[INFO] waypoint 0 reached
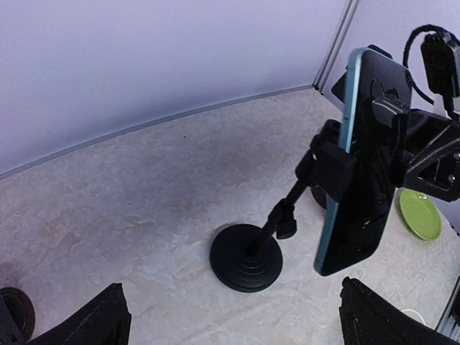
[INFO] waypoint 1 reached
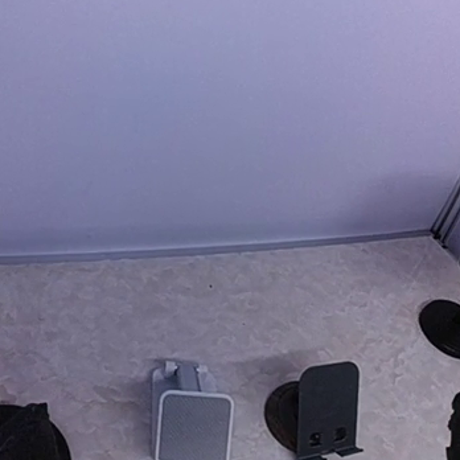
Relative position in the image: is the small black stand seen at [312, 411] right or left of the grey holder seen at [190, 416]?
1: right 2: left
1
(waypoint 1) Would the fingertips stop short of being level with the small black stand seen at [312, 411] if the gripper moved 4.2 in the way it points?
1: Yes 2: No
1
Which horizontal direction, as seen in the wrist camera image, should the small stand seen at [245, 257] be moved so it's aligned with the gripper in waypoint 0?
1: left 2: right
1
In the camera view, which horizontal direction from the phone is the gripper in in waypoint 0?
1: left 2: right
1
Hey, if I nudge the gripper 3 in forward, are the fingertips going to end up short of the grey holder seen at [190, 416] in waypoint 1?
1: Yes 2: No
1
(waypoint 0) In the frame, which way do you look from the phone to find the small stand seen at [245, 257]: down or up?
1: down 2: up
1
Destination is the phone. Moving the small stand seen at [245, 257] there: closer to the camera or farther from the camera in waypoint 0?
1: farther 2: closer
2
